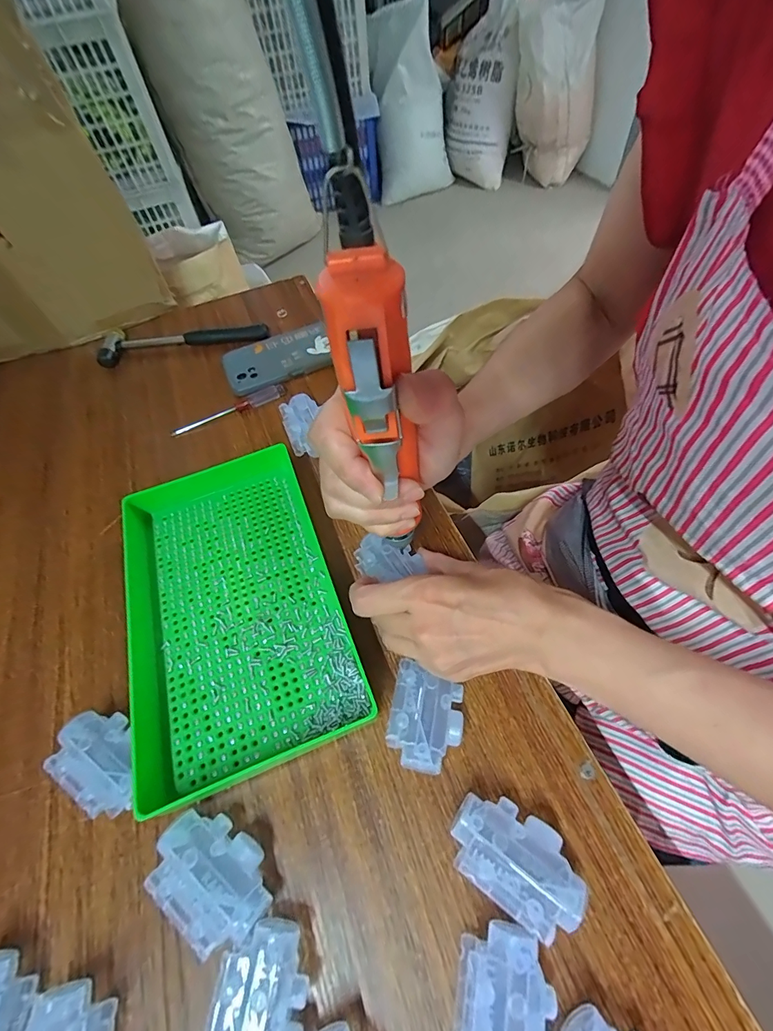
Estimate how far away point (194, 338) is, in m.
0.517
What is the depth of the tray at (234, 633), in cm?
31.8
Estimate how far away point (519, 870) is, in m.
0.212
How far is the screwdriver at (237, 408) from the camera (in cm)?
45.9
